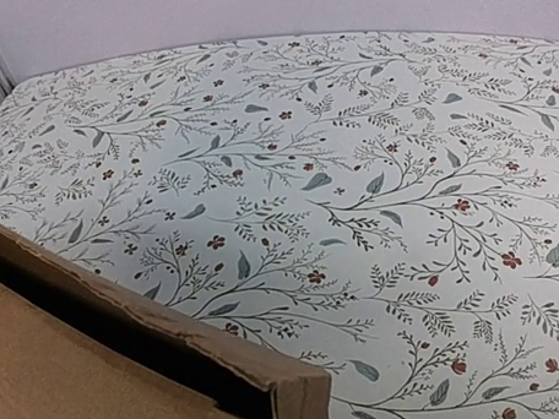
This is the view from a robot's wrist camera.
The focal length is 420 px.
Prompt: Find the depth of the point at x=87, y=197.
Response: I'd estimate 47 cm.

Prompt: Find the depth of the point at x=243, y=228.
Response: I'd estimate 41 cm.

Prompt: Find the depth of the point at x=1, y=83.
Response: I'd estimate 76 cm.

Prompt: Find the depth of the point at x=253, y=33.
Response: I'd estimate 68 cm.

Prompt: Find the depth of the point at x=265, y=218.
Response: I'd estimate 41 cm.

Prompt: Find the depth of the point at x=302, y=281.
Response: I'd estimate 36 cm.

